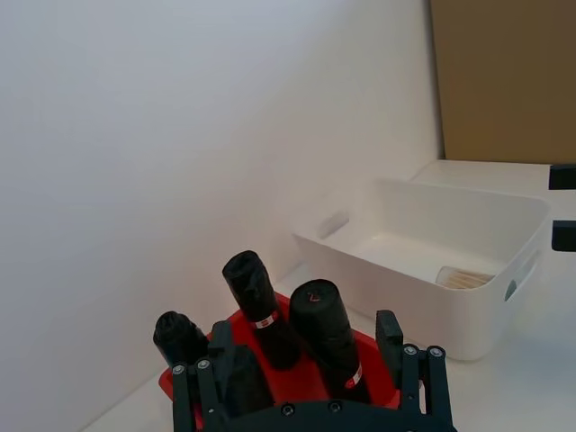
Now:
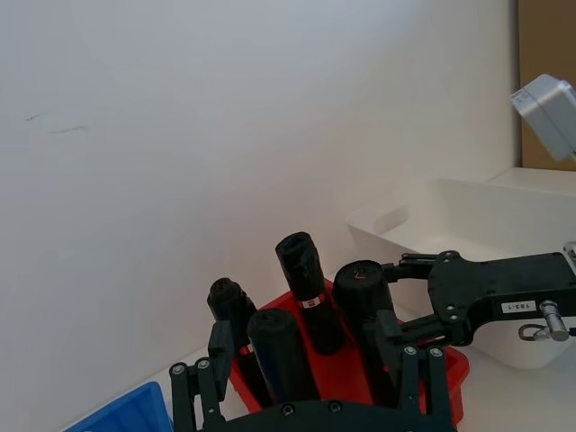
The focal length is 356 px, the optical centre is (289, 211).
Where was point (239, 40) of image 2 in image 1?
[162, 46]
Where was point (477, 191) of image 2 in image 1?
[412, 190]
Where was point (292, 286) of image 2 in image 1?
[243, 307]
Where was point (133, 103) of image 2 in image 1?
[42, 122]
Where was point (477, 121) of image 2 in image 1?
[404, 118]
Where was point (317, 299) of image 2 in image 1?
[270, 318]
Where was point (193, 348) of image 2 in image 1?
[139, 382]
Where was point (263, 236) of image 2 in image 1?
[205, 253]
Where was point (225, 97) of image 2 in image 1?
[151, 109]
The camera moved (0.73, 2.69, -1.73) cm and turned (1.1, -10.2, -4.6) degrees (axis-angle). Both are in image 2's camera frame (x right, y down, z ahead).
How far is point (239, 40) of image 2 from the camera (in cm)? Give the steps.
Match in image 1: (162, 46)
Lens distortion: small
With the camera's turn undone = (162, 46) rotated by (-1.1, 10.2, 4.6) degrees = (243, 54)
Disparity in y = 54 - 40 = 14 px
Pixels from centre = 54 - 211 = -157 px
Depth = (focal length * move down - pixels from centre * move ahead) / disparity = (356 * 2.69 - (-157) * (-1.73)) / 14 = (957.64 - 271.61) / 14 = 686.03 / 14 = 49.0 cm
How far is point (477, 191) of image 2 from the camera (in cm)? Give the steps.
Match in image 1: (412, 190)
Lens distortion: small
With the camera's turn undone = (412, 190) rotated by (-1.1, 10.2, 4.6) degrees = (489, 209)
Disparity in y = 209 - 191 = 18 px
Pixels from centre = 209 - 211 = -2 px
Depth = (focal length * move down - pixels from centre * move ahead) / disparity = (356 * 2.69 - (-2) * (-1.73)) / 18 = (957.64 - 3.46) / 18 = 954.18 / 18 = 53.0 cm
